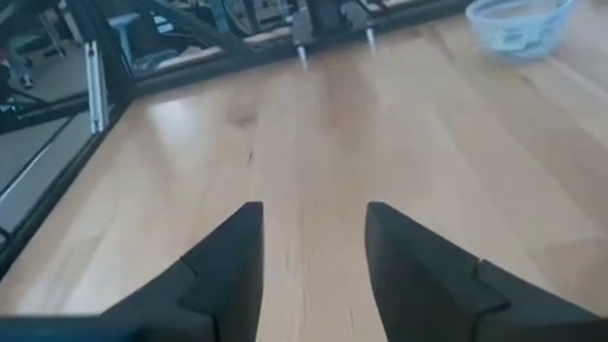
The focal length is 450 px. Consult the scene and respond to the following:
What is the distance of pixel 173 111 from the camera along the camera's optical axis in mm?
668

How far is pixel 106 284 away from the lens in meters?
0.35

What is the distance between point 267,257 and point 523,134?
0.24m

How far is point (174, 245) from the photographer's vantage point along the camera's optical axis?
374 mm

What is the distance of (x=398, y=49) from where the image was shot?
64.4 centimetres

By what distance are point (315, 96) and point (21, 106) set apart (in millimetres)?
554

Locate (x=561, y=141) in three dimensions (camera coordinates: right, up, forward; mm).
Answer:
(204, 24, 367)

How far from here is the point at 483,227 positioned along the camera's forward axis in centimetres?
30.9

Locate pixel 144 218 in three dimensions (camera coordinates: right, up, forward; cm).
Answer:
(-15.3, -4.6, 42.2)

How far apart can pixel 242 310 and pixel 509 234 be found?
0.27m

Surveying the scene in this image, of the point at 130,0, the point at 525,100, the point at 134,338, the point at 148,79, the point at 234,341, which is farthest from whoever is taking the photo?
the point at 148,79

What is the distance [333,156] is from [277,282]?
0.16 meters

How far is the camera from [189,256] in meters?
0.07

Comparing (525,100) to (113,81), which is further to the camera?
(113,81)

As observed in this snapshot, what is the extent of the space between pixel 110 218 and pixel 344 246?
0.814ft

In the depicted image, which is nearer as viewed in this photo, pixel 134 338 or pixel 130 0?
pixel 134 338

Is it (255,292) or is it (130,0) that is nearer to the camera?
(255,292)

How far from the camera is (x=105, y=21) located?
2.298 ft

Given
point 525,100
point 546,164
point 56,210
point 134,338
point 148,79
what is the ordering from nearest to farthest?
point 134,338, point 546,164, point 525,100, point 56,210, point 148,79

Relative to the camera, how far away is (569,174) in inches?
13.07

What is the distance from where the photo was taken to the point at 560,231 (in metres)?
0.29

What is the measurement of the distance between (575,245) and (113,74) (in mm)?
692

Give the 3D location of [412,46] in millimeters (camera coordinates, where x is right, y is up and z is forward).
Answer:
(151, 176, 636)
